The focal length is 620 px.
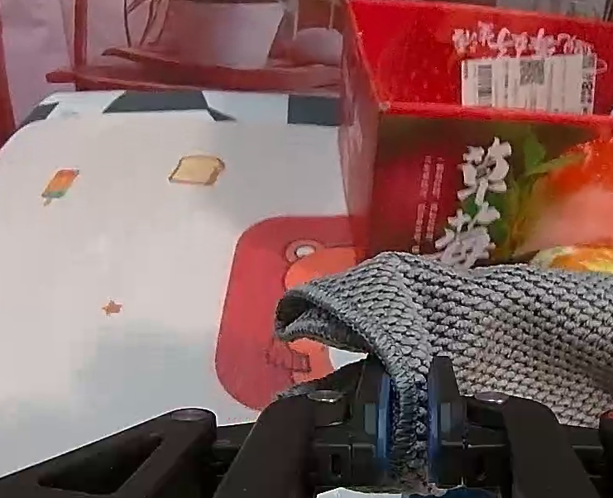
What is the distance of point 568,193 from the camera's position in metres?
0.335

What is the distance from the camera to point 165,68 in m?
0.746

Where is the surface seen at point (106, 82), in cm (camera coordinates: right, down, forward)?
(-26.8, -21.3, 76.4)

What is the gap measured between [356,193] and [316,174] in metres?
0.109

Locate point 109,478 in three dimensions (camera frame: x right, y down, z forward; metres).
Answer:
(-0.029, 0.033, 0.081)

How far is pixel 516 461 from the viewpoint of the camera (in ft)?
0.259

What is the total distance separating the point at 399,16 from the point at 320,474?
17.70 inches

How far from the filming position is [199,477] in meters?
0.086

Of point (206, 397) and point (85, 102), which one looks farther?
point (85, 102)

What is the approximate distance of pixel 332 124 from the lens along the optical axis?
0.572 meters

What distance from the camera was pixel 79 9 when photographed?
0.704 metres

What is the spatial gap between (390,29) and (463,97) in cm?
9.1

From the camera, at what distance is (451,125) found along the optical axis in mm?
310

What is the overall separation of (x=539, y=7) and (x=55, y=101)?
564mm

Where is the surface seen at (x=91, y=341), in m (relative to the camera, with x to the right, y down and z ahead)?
(-0.130, 0.055, 0.353)

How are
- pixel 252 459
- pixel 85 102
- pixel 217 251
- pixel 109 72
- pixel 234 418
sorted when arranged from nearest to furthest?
1. pixel 252 459
2. pixel 234 418
3. pixel 217 251
4. pixel 85 102
5. pixel 109 72

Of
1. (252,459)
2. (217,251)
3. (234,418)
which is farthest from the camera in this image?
(217,251)

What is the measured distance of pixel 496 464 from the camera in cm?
9.2

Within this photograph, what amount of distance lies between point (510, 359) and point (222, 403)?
0.688ft

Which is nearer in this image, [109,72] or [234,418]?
[234,418]

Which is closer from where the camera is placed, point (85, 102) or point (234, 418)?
point (234, 418)

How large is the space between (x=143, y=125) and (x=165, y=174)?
3.94 inches

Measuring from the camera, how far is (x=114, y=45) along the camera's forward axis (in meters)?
0.732
